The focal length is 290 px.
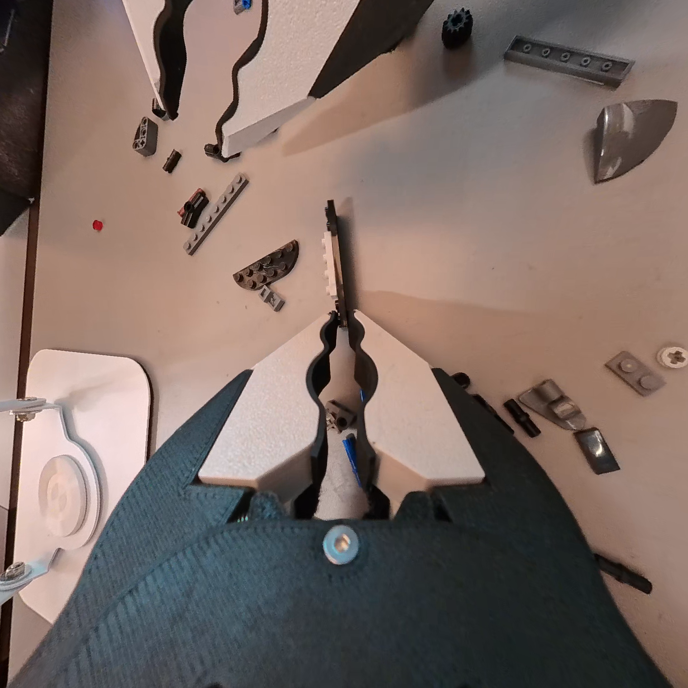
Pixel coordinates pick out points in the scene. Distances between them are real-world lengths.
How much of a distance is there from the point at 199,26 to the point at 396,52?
0.158m

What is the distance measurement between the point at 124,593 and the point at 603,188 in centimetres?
18.4

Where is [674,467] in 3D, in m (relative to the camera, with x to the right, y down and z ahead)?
(0.120, 0.045, 0.105)

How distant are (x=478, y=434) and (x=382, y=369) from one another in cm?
3.4

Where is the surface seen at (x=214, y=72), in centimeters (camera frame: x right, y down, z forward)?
(-8.9, -18.6, 19.7)

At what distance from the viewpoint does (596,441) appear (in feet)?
0.365

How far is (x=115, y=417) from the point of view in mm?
220

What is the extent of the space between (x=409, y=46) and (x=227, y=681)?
228mm

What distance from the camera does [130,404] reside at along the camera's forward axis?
21.4 cm

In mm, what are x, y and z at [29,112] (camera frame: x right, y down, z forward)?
(-298, -220, 274)

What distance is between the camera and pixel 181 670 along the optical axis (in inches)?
1.46

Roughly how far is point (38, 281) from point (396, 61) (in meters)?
0.352

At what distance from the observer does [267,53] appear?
91 mm

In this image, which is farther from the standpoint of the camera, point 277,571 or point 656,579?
point 656,579

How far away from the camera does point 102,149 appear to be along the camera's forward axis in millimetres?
243

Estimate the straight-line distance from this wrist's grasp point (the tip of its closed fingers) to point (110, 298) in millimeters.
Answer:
206

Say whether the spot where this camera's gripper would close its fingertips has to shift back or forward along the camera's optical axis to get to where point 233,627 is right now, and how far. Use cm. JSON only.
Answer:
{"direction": "back", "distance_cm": 11.1}

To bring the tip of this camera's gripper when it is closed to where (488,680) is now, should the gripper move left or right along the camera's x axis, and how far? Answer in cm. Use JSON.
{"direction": "right", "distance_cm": 1.8}

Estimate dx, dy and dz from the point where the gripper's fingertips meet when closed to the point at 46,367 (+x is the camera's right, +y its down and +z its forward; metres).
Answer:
(-0.266, 0.036, 0.106)

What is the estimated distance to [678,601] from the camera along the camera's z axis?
0.338ft

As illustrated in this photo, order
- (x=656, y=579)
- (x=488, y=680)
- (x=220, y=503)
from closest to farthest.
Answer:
(x=488, y=680)
(x=220, y=503)
(x=656, y=579)

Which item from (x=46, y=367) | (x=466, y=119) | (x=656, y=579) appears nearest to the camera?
(x=656, y=579)

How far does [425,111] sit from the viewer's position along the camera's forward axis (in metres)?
0.143

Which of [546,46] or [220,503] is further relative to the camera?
[546,46]

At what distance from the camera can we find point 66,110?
26.5 cm

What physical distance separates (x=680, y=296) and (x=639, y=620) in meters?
0.121

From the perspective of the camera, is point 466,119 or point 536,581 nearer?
point 536,581
